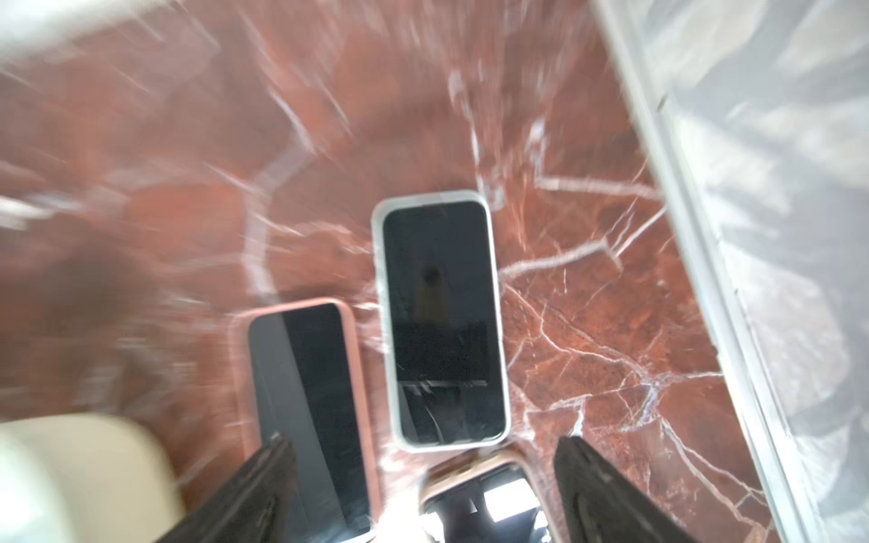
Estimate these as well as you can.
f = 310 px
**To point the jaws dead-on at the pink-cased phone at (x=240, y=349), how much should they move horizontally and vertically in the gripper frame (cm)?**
12.7 centimeters to the left, 4.8 centimeters down.

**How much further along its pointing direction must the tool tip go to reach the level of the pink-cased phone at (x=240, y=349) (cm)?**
10.1 centimeters.

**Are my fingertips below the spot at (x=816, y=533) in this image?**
No.

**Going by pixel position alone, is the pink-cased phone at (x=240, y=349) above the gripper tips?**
Yes.

